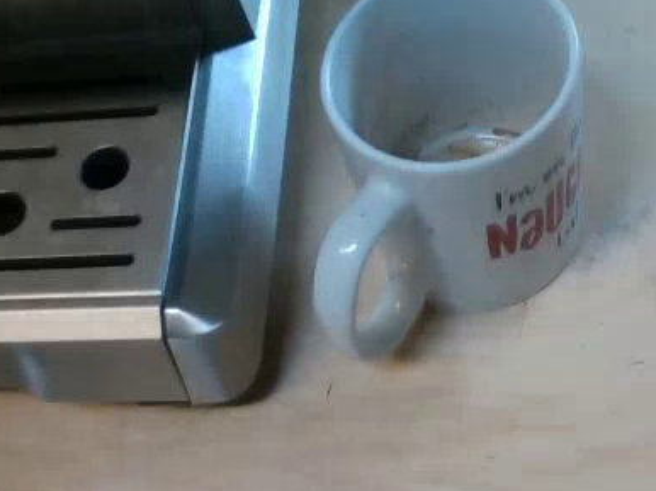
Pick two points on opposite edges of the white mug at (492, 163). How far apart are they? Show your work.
Actual size: about 7.9 cm
Edges: (347, 163), (578, 163)
Apparent size = 578 - 347 = 231 px
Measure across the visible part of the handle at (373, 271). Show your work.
Actual size: about 5.4 cm
Edges: (338, 343), (409, 202)
Apparent size = sqrt((409 - 338)^2 + (343 - 202)^2) = 158 px
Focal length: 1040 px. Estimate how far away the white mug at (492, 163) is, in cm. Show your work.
Depth = focal length * actual size / apparent size = 1040 * 7.9 / 231 = 35.6 cm
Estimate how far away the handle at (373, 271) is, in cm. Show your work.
Depth = focal length * actual size / apparent size = 1040 * 5.4 / 158 = 35.5 cm
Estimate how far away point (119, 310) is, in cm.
36.0
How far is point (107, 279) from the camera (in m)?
0.36
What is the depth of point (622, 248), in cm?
40.3
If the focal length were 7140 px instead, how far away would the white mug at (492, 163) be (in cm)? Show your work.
Depth = focal length * actual size / apparent size = 7140 * 7.9 / 231 = 244.2 cm
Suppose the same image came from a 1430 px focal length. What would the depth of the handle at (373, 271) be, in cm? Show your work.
Depth = focal length * actual size / apparent size = 1430 * 5.4 / 158 = 48.9 cm
